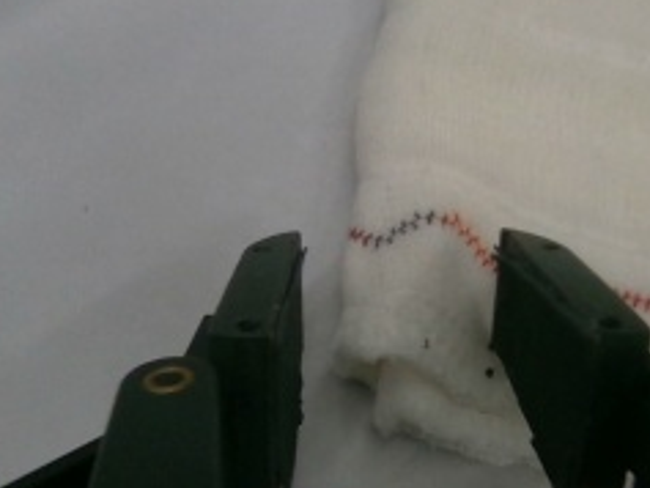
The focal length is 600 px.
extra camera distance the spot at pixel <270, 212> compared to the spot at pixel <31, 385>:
0.021 m
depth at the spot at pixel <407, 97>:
0.118 m
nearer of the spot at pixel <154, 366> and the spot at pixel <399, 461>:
The spot at pixel <154, 366>
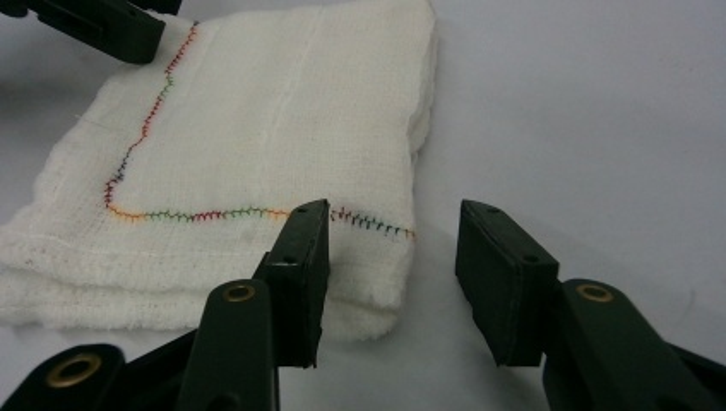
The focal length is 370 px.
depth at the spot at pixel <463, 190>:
0.126 m
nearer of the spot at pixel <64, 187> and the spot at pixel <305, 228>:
The spot at pixel <305, 228>
